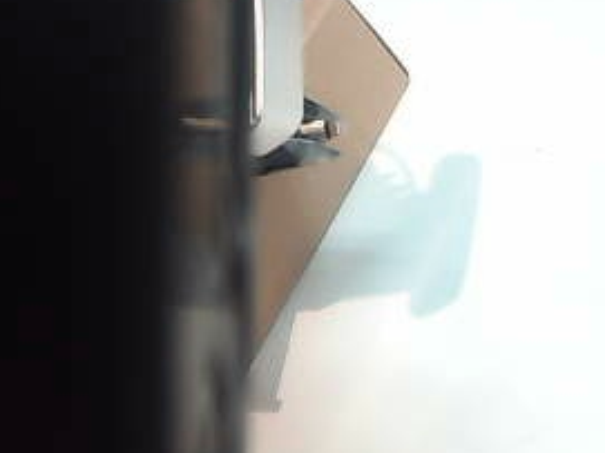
From the lens, point 431,440 is about thirty-seven centimetres away.
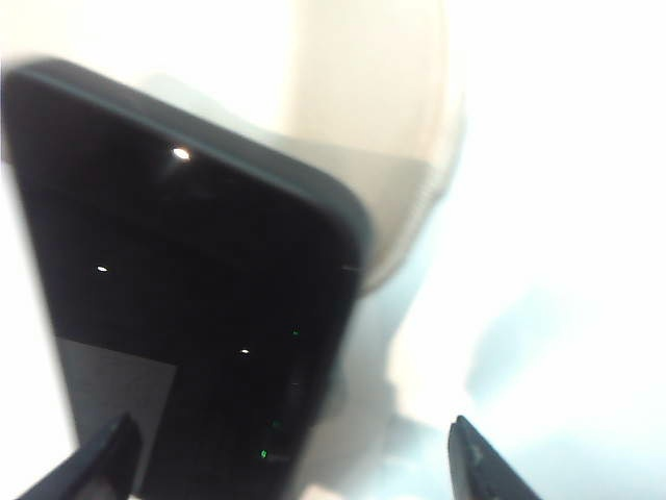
From the lens, point 539,389 is about twelve centimetres away.
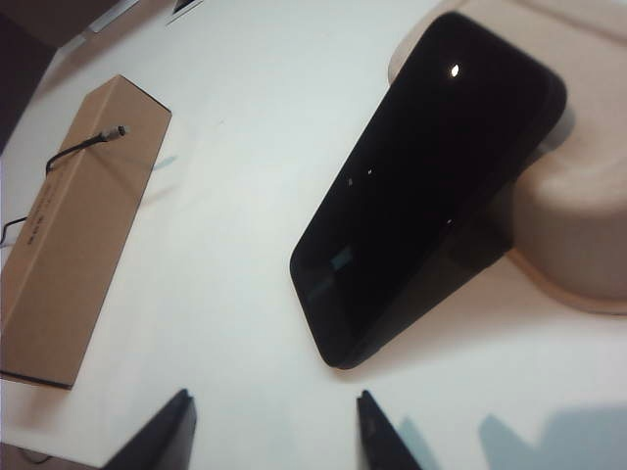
From the lens, point 16,113 is about ninety-six centimetres away.
